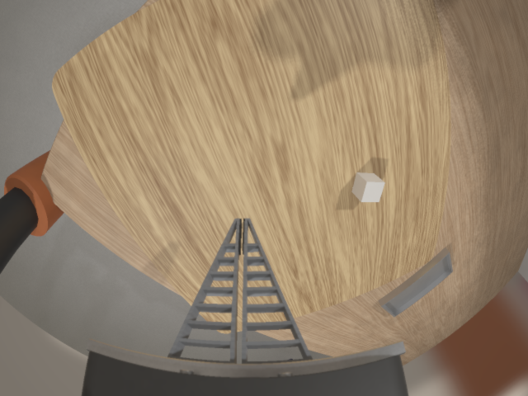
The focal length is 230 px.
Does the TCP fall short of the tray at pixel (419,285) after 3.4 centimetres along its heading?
Yes
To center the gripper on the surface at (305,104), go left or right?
Going by the photo, right.
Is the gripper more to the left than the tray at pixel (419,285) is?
Yes
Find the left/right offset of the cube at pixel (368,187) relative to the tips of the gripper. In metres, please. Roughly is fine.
It comes to 0.11 metres right.
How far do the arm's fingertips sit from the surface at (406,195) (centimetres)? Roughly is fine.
My estimate: 21 centimetres.
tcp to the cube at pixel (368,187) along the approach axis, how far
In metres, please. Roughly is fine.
It's 0.06 metres.
